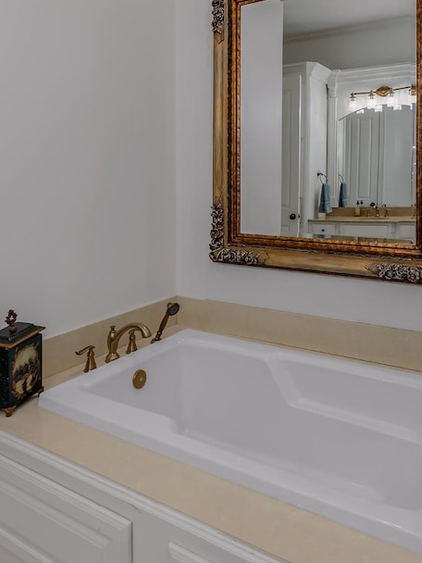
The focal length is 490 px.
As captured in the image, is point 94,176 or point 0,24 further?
point 94,176

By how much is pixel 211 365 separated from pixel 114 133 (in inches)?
42.4

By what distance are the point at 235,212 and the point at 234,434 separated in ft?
3.17

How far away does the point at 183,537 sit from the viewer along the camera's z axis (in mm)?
1096

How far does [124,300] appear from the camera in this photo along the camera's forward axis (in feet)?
7.30

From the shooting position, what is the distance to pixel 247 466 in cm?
122

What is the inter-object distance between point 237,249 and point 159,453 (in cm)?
108

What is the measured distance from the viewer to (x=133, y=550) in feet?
3.94

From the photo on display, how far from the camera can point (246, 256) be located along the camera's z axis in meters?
2.18

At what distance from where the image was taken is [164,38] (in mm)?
2283

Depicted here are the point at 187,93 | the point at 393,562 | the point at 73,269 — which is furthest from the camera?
the point at 187,93

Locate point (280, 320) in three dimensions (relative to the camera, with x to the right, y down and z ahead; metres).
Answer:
(0.31, 0.17, 2.13)

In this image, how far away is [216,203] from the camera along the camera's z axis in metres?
2.25

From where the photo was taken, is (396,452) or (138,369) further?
(138,369)

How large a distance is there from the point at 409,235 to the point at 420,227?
5 centimetres

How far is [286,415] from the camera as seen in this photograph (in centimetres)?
193

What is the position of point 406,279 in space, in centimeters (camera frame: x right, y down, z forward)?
(72, -1, 175)

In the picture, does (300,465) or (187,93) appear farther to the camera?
(187,93)

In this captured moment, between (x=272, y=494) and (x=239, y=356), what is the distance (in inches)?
37.3

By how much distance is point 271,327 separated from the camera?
85.1 inches

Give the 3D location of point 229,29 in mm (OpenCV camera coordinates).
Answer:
(81, -1120, 2123)

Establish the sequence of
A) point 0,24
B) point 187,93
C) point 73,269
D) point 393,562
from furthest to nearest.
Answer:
point 187,93 → point 73,269 → point 0,24 → point 393,562

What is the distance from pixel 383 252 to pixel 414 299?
8.3 inches
